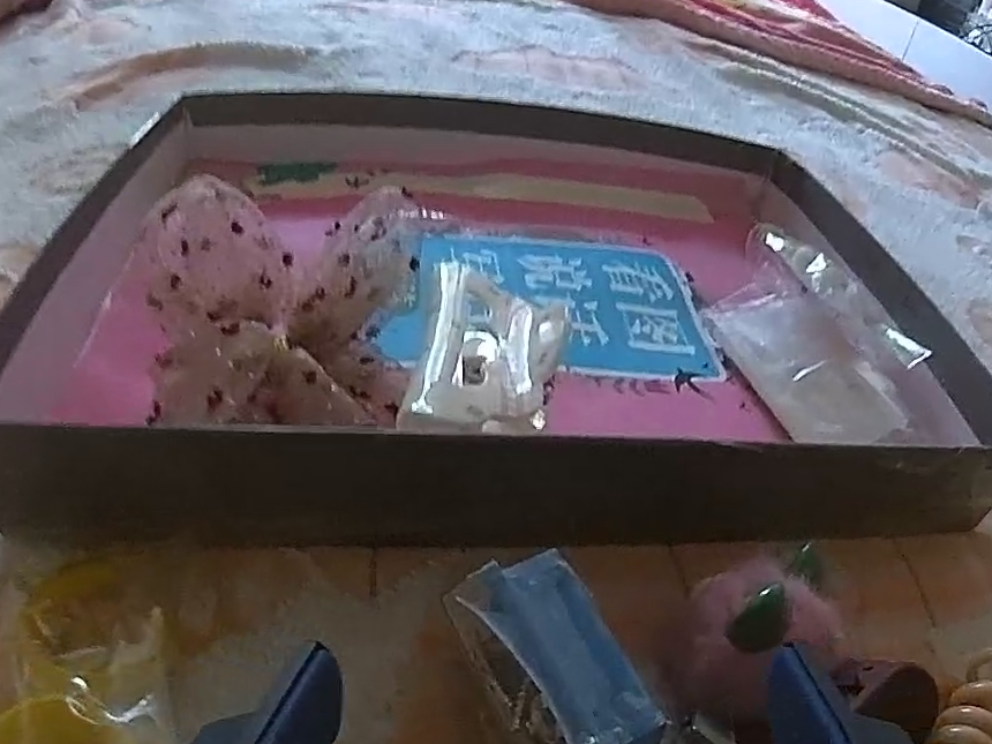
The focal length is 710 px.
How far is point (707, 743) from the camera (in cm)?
13.3
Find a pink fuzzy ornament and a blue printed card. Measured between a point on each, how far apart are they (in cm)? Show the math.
Pink fuzzy ornament: pixel (745, 632), depth ≈ 13.3 cm
Blue printed card: pixel (647, 316), depth ≈ 25.1 cm
Difference in the image plane ≈ 8.9 cm
Depth difference = 25.1 - 13.3 = 11.8 cm
Total distance = √(difference in the image plane² + depth difference²) = √(8.9² + 11.8²) = 14.8 cm
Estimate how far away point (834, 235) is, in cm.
29.3
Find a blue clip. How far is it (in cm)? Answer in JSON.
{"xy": [562, 673], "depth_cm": 11.7}
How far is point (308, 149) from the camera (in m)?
0.293
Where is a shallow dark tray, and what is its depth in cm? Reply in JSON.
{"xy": [482, 491], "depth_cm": 15.5}
